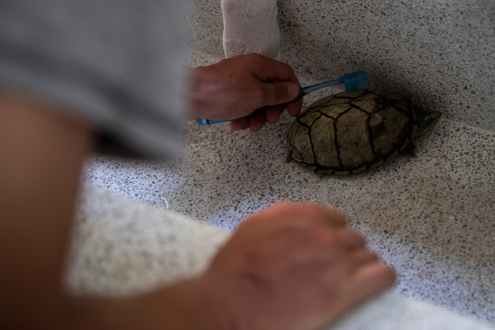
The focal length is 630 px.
The 3D distance between the blue toothbrush near (346, 79) and the turtle shell near (351, 130) comes to six centimetres.
The distance from the camera to the toothbrush handle near (299, 96) comes out to sixty-four centimetres.
Measured from the camera, the spot at (413, 120) sits behind the spot at (237, 251) by twenty-four centimetres.
The spot at (375, 21) lies at a distance from the spot at (237, 251) of about thirty centimetres.
From the toothbrush handle near (299, 96) to the spot at (422, 192) it is sixteen centimetres.
The z-distance from the camera to the blue toothbrush near (346, 79) is sixty-four centimetres.
The camera depth at the turtle shell is sixty-one centimetres.
